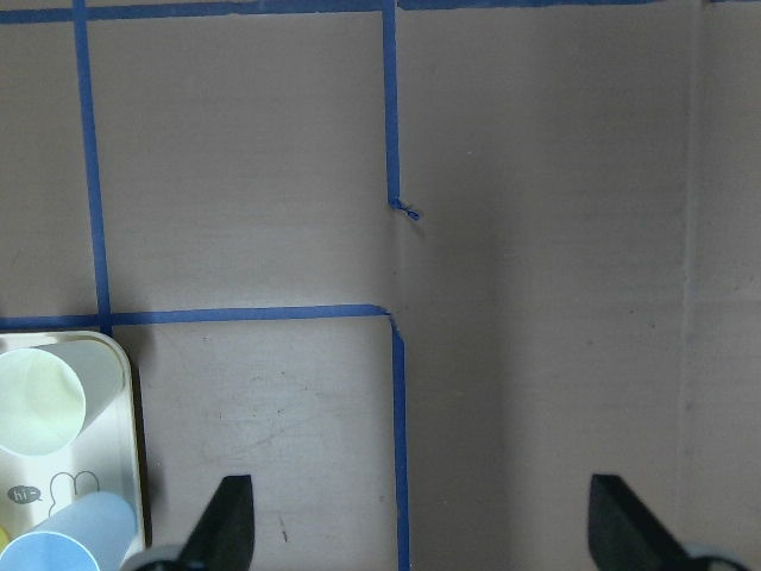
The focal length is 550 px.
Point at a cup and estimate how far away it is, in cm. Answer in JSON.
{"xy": [56, 387], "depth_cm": 45.3}
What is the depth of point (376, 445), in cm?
46.4
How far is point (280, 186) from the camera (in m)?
0.439
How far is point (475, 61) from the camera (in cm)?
43.1
